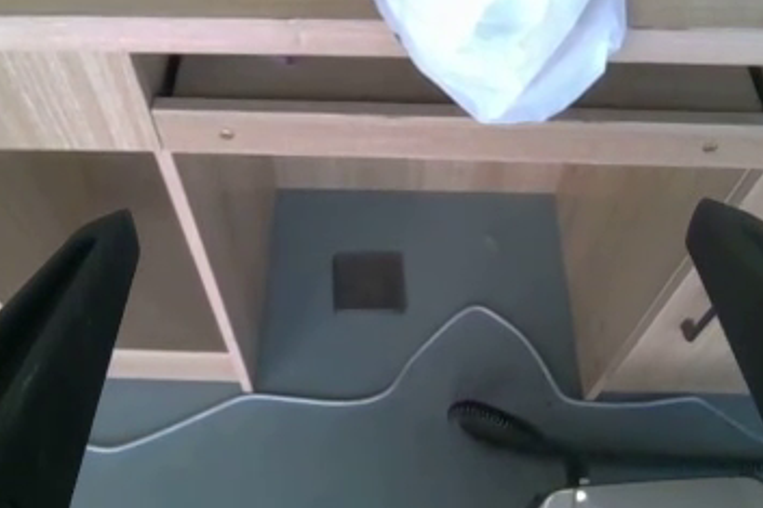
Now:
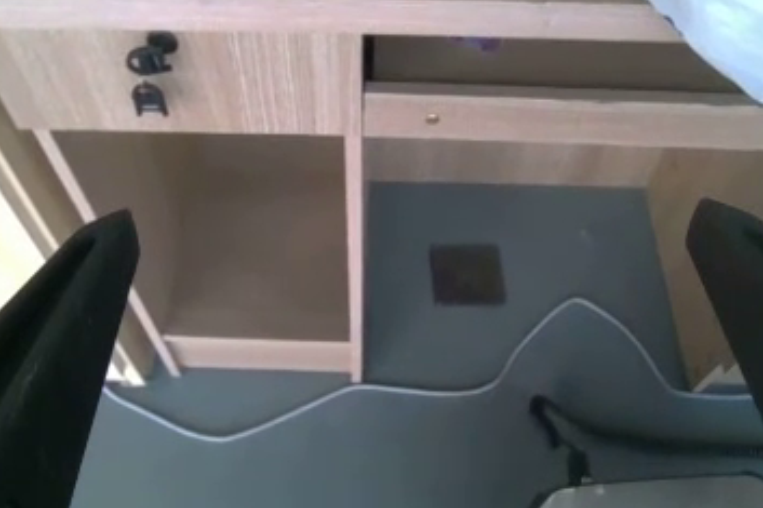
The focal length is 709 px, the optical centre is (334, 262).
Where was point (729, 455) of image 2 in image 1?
[618, 464]
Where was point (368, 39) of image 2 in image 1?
[154, 56]
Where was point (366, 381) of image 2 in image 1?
[258, 391]
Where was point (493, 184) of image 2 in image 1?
[402, 191]
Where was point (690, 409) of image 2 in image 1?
[586, 418]
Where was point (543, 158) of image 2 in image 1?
[449, 165]
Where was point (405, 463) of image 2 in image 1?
[291, 473]
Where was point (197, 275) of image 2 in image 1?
hidden
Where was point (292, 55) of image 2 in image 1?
[67, 73]
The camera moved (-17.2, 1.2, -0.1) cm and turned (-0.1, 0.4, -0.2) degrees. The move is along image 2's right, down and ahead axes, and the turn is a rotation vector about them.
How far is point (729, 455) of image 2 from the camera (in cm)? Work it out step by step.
Match in image 1: (618, 464)
Lens distortion: small
Corrected for the turn = (618, 464) rotated by (0.1, -0.4, 0.2) degrees = (611, 463)
Shift in x = 611 − 729 = -118 px
Pixels from centre = 611 − 334 = 277 px
Depth = (focal length × move right − pixels from centre × move ahead) / shift = (709 × (-17.2) − 277 × (-0.1)) / (-118) = (-12194.8 − (-27.7)) / (-118) = -12167.1 / (-118) = 103.1 cm
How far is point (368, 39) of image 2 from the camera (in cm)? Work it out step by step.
Match in image 1: (154, 56)
Lens distortion: small
Corrected for the turn = (154, 56) rotated by (0.1, -0.4, 0.2) degrees = (149, 54)
Shift in x = 149 − 368 = -219 px
Pixels from centre = 149 − 334 = -185 px
Depth = (focal length × move right − pixels from centre × move ahead) / shift = (709 × (-17.2) − (-185) × (-0.1)) / (-219) = (-12194.8 − 18.5) / (-219) = -12213.3 / (-219) = 55.8 cm
